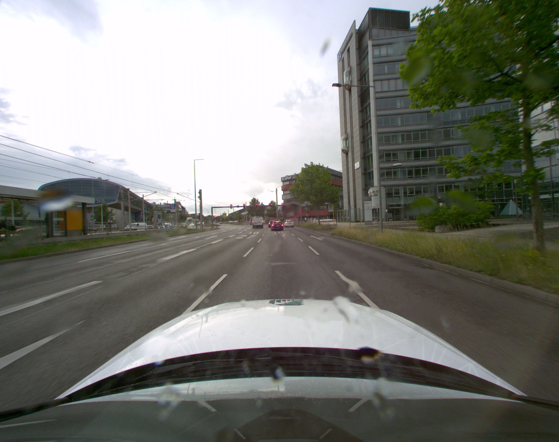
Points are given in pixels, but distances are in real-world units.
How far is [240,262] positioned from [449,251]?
700 cm

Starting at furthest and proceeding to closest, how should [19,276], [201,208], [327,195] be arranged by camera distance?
[201,208], [327,195], [19,276]

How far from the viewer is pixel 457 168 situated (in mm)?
6485

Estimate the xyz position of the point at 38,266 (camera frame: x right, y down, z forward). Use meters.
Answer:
(-9.09, 1.71, 7.74)

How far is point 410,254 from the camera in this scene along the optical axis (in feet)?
26.6

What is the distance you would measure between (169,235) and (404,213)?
4084cm

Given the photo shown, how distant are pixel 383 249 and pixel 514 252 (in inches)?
192

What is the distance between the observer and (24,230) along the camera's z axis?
11307 millimetres

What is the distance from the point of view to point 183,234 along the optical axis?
2489 centimetres

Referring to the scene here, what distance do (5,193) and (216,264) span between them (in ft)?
39.6

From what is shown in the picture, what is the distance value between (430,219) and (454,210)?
103 inches

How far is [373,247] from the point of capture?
11.1 meters

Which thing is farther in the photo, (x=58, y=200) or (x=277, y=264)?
(x=58, y=200)

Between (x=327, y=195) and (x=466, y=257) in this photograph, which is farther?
(x=327, y=195)

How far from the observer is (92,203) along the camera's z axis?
1543cm

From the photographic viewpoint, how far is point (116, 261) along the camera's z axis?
8408 mm

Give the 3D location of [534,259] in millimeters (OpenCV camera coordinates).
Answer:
(5884, 916, 4907)

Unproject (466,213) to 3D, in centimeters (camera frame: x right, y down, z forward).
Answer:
(1440, -47, 1646)

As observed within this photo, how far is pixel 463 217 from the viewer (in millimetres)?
17069

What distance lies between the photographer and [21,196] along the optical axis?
440 inches

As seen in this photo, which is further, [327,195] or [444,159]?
[327,195]

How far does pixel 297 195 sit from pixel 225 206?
27.6 m

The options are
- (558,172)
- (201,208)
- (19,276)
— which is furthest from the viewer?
(201,208)
